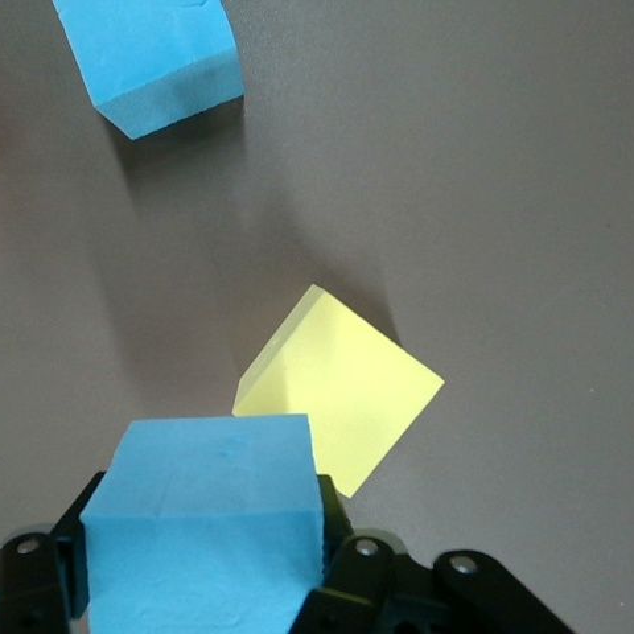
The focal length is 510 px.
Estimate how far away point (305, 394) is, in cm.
20.6
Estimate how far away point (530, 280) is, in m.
0.254
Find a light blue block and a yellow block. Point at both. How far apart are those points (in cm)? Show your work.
Light blue block: at (204, 515), depth: about 12.1 cm
Yellow block: at (326, 366), depth: about 20.4 cm
Difference across the image: about 5.1 cm
Depth difference = 20.4 - 12.1 = 8.3 cm
Distance = sqrt(difference across the image^2 + depth difference^2) = sqrt(5.1^2 + 8.3^2) = 9.7 cm
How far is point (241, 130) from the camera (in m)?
0.250
